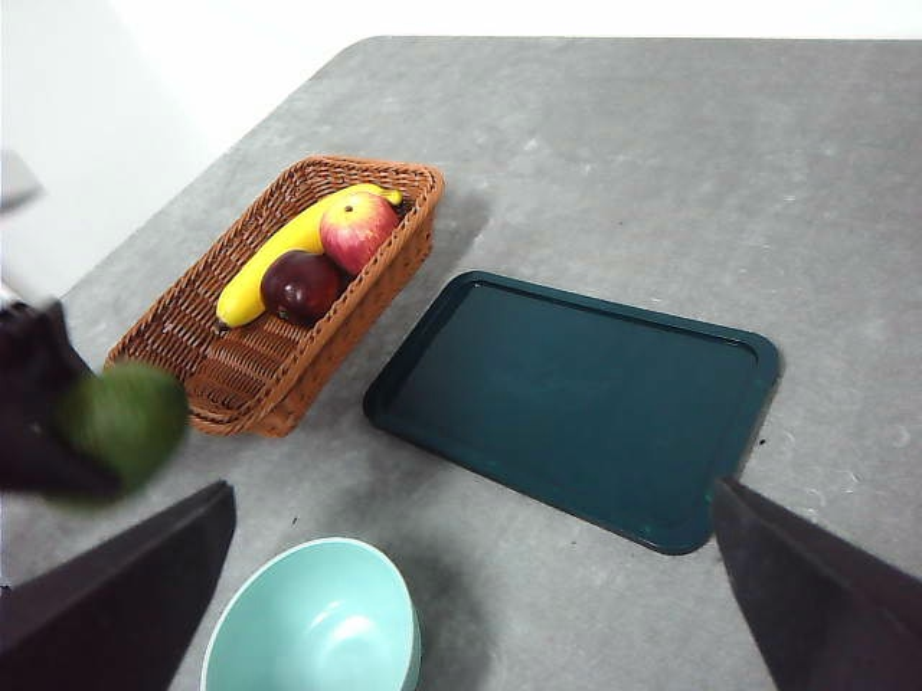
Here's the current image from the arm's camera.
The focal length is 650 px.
If the hand keeps moving straight where it points, how far until the fingertips are level with the red apple?
Answer: Approx. 43.0 cm
Quick one: fingertip distance to the basket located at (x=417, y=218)?
Answer: Approx. 43.7 cm
Which direction along each gripper axis, and how far, to get the fingertips on the bowl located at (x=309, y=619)?
Answer: Left by 9.8 cm, down by 22.3 cm and forward by 19.9 cm
How far must I translate sideways so my jaws align with the red apple?
Answer: Left by 9.4 cm
How far to the left or right of where the gripper is pointing is the avocado?
Answer: Left by 15.1 cm
Forward gap along the tool axis between gripper tips and the dark purple plum?
Answer: Approx. 40.5 cm
What is the lateral distance, with direction, from the gripper tips to the dark flat tray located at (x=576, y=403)?
Answer: Right by 7.2 cm
how far forward must the claw go to be level with the dark flat tray
Answer: Approx. 29.7 cm
